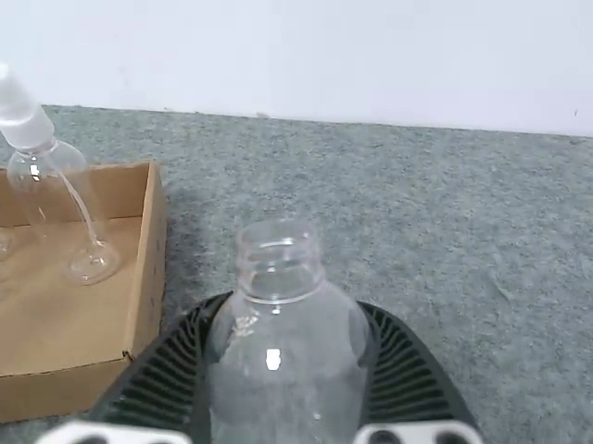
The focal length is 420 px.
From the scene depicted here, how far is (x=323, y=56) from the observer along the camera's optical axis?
1.189 ft

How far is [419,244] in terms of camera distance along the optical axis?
0.989 feet

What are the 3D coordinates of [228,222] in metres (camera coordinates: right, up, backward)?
(-0.049, -0.001, -0.315)

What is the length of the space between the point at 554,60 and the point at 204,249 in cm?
32.3

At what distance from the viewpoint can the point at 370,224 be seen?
1.029 feet

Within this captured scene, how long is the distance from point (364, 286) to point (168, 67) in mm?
265

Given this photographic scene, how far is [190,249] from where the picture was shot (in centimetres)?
29.7

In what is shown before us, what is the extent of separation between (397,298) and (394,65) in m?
0.206

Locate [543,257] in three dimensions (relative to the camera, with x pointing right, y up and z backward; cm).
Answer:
(17.4, -2.6, -29.3)

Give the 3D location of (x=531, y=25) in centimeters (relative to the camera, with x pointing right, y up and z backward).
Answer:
(18.8, 15.5, -33.2)

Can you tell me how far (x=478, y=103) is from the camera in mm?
380

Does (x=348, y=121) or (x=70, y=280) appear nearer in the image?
(x=70, y=280)

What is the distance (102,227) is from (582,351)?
0.302m

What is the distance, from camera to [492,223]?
314 mm

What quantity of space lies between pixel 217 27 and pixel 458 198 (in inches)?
9.61

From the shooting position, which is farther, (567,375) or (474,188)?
(474,188)

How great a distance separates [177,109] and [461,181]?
272 mm

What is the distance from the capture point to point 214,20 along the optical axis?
1.158 ft

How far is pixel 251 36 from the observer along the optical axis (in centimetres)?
35.7

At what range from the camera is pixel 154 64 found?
0.382 meters
